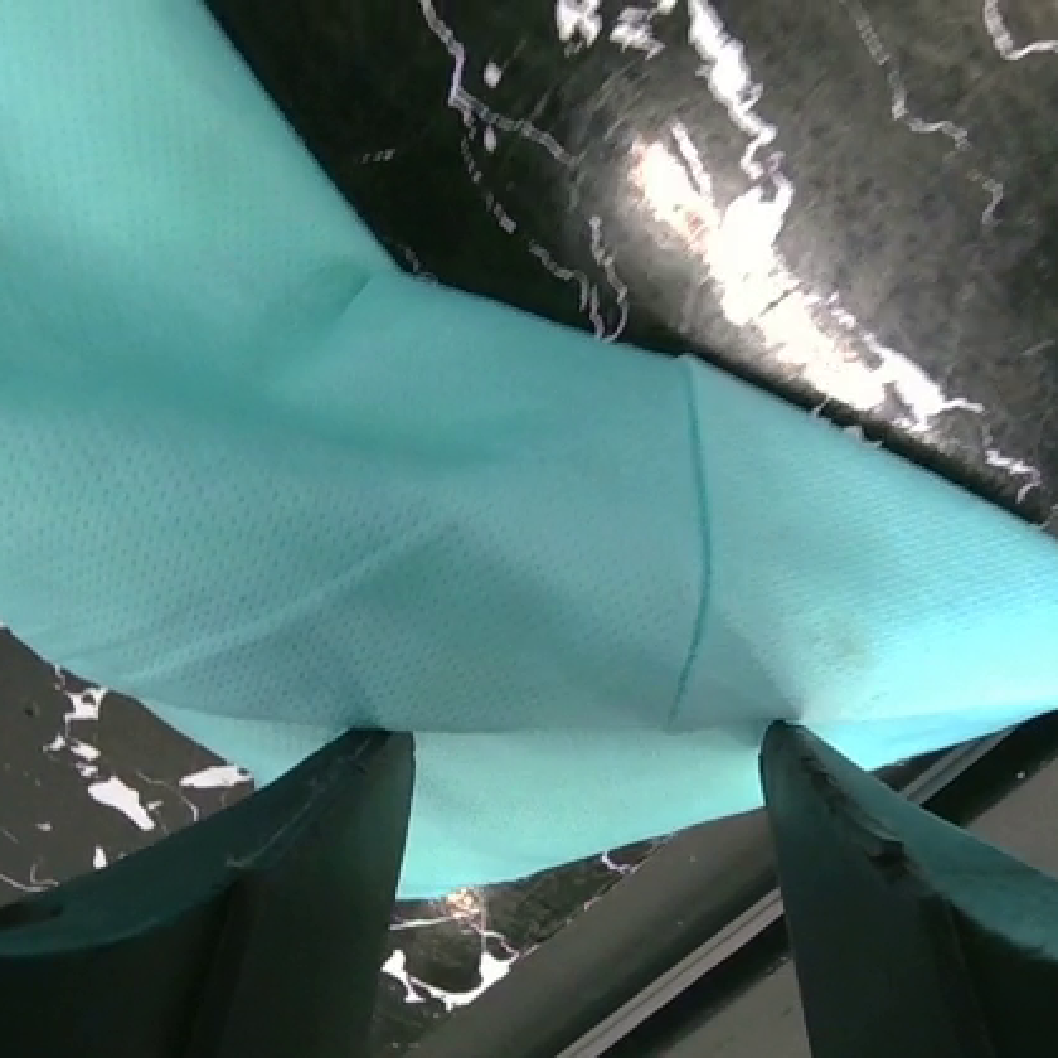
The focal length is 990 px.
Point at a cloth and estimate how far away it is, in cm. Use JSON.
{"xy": [290, 489], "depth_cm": 12.7}
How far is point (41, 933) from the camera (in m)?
0.06
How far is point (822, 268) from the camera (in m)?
0.16
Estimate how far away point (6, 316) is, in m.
0.12
